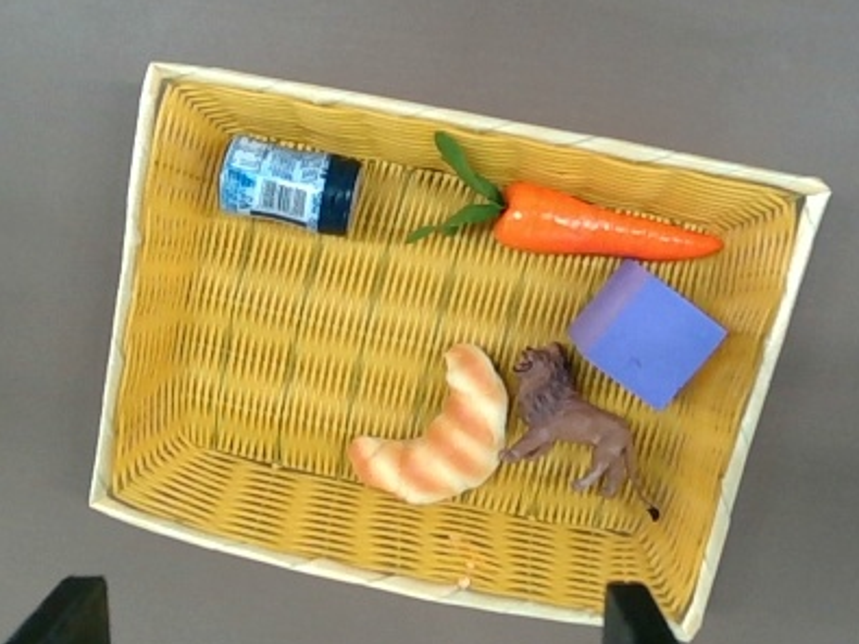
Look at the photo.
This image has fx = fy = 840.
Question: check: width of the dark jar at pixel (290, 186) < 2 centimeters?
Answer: no

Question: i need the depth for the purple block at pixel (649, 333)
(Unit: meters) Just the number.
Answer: 0.437

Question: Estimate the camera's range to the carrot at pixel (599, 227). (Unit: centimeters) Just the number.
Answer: 45.1

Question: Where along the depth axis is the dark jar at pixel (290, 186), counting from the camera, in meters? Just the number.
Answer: 0.427

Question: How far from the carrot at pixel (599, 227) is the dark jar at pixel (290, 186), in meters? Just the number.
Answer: 0.164

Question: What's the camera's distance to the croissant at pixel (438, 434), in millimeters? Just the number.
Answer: 468

